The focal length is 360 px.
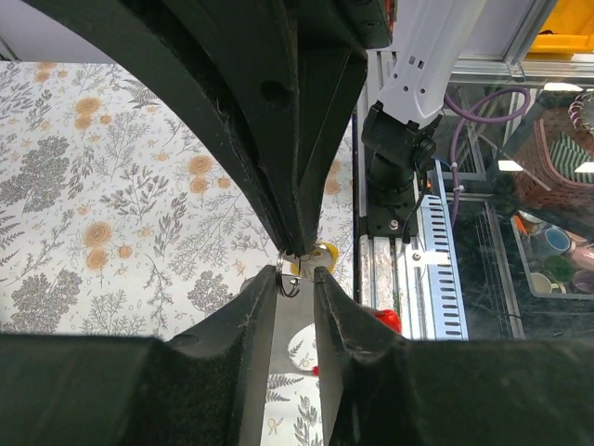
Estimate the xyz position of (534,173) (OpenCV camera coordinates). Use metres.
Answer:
(0.368, -0.085, 0.559)

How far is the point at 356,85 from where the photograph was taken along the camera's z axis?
135mm

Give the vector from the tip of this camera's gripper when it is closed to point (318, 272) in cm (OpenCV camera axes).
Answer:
(1.1, -0.2, -1.5)

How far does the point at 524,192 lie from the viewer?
1.776 ft

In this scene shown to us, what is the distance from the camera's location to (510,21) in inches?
25.22

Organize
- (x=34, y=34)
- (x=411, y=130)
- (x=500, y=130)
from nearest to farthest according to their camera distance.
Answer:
(x=411, y=130) → (x=500, y=130) → (x=34, y=34)

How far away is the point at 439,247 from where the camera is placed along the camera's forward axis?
497 mm

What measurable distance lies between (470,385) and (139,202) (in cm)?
57.4

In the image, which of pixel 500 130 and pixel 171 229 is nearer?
pixel 171 229

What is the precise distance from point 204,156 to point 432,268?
1.264 feet

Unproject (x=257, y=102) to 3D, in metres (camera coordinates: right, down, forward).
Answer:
(-0.010, -0.031, 0.089)

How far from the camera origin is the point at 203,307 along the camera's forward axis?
46.2 cm

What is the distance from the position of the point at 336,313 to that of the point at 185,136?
578 mm

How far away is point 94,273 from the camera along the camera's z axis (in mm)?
487

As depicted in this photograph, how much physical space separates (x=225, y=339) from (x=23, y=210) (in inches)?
24.23

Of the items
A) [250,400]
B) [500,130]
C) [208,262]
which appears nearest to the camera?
[250,400]

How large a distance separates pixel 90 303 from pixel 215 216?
19.9cm

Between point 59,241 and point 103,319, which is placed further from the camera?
point 59,241

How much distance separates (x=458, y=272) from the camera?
0.48 metres

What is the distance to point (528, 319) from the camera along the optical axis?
448 mm

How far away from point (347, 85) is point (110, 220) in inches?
19.43

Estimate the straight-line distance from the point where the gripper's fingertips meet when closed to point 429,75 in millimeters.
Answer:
309

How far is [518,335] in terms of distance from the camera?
0.44 metres

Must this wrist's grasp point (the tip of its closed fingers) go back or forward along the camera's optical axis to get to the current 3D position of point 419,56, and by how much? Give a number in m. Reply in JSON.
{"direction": "forward", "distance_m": 0.210}

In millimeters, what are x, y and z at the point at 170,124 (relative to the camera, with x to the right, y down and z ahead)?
(-223, -179, 621)

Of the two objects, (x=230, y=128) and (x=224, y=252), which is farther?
(x=224, y=252)

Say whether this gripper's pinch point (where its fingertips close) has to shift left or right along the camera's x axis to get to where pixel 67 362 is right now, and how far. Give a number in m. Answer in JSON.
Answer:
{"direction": "left", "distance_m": 0.018}
